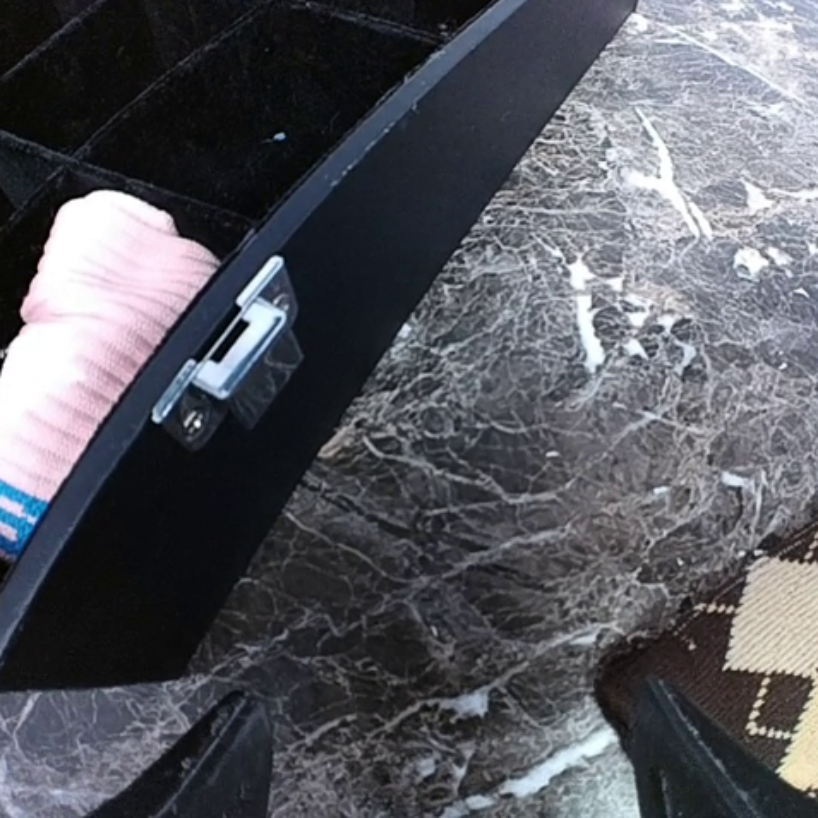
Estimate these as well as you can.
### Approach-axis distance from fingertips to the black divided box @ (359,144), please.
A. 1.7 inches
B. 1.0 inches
A

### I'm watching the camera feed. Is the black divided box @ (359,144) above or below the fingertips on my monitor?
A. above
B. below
A

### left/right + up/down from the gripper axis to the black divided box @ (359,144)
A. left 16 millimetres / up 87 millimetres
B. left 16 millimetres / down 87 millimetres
A

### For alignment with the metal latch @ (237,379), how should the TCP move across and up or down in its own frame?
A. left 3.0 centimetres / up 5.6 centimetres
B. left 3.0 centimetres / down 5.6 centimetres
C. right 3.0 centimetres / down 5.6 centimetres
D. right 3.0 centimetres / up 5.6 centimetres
A

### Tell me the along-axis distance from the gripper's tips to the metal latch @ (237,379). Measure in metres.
0.012 metres.

